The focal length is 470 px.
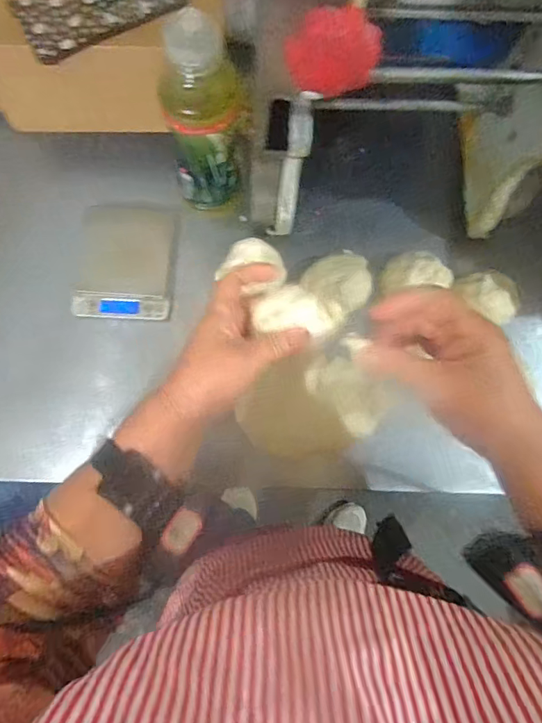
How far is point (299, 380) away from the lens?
46.2 cm

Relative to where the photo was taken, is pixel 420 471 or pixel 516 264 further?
pixel 516 264

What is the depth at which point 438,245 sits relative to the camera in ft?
1.827

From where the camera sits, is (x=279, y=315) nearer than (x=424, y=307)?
No

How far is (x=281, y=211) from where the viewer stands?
486 mm

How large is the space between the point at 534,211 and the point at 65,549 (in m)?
0.618

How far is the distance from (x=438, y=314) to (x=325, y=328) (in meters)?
0.081

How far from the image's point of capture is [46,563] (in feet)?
0.967

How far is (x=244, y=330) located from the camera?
37.4cm

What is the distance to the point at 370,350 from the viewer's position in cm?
31.5

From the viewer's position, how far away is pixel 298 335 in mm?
354

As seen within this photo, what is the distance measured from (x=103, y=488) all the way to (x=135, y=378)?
0.220m

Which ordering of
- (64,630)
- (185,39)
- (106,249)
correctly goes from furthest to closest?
1. (106,249)
2. (185,39)
3. (64,630)

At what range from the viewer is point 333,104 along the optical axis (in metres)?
0.430

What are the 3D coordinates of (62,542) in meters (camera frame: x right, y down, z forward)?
(-0.133, 0.115, 0.300)

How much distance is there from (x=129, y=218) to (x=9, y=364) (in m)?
0.216

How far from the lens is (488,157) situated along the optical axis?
1.599ft

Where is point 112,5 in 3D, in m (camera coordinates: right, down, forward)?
(-0.162, -0.364, 0.464)

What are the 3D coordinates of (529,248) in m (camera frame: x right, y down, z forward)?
(0.324, -0.142, 0.602)

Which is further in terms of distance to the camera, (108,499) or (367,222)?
(367,222)

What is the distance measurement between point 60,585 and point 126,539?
1.84 inches

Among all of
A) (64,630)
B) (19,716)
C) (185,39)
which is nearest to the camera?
(19,716)

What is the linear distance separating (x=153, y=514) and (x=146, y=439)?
5.2cm
